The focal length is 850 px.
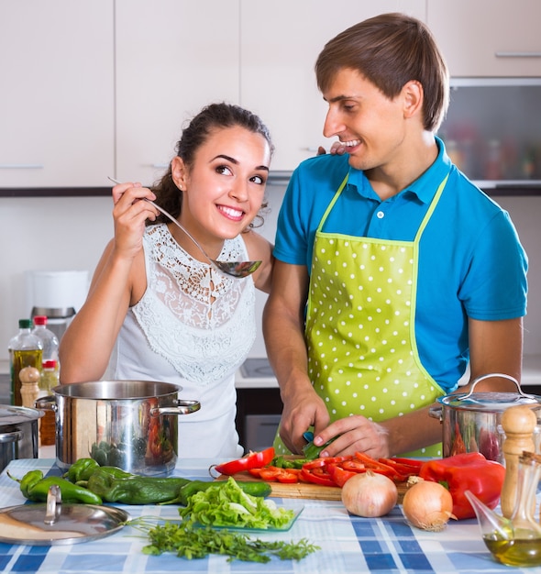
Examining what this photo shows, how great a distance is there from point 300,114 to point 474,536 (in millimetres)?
2266

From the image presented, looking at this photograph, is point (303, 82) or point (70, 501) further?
point (303, 82)

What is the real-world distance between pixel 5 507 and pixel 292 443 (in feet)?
2.01

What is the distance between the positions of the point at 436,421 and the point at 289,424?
0.28 meters

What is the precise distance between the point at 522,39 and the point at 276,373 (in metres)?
1.95

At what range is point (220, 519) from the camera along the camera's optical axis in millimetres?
1051

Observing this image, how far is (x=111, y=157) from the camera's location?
3.12 meters

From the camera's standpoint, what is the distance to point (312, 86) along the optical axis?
3111mm

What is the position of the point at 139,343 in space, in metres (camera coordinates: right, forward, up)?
(-0.28, 1.80, -0.12)

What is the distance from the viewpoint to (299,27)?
3.11 m

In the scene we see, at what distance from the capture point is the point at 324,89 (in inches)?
67.0

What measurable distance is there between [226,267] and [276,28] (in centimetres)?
155

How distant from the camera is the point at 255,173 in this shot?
1.75 metres

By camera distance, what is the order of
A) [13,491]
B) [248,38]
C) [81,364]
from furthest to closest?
1. [248,38]
2. [81,364]
3. [13,491]

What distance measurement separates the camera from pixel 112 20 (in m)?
3.10

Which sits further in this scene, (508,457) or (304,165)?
(304,165)

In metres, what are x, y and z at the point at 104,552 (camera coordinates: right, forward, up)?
(-0.19, 0.99, -0.31)

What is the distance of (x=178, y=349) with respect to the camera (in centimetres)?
179

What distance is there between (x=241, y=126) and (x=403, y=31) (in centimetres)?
38

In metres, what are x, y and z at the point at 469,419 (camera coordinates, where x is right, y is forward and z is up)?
(0.28, 1.19, -0.18)

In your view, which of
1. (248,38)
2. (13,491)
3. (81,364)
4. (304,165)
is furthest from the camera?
(248,38)

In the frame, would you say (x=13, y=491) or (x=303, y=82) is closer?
(x=13, y=491)

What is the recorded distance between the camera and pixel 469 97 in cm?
319
